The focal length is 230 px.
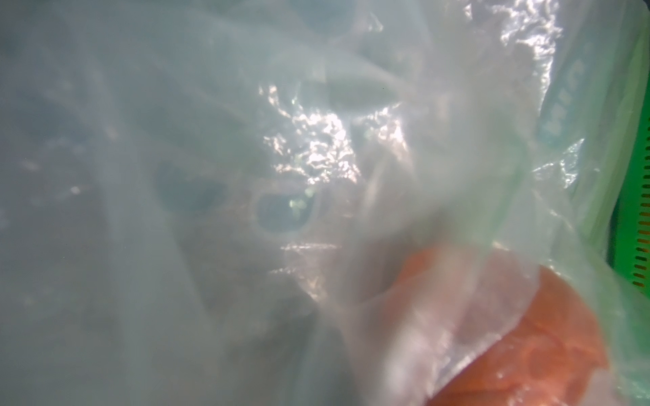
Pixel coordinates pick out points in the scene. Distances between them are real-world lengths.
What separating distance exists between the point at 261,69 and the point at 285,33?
1.1 centimetres

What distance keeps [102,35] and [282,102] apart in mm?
42

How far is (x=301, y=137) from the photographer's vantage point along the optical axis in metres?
0.064

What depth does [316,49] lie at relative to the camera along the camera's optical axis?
0.062m

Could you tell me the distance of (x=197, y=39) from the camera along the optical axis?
0.179 ft

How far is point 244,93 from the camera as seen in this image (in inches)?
2.31

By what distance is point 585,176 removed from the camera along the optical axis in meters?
0.162

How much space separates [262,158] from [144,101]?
0.030 meters

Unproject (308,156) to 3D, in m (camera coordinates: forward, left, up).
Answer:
(0.066, 0.004, 0.013)

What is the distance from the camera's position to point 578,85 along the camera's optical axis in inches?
5.63

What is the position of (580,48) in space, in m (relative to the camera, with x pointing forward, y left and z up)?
(0.138, -0.157, 0.089)

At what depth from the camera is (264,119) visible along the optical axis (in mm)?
60

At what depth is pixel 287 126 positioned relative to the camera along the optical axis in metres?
0.062

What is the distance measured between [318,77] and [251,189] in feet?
0.114

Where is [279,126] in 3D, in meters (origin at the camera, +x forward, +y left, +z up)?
(0.062, 0.012, 0.020)

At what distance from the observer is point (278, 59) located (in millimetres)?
59

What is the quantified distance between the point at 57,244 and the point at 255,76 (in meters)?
0.062
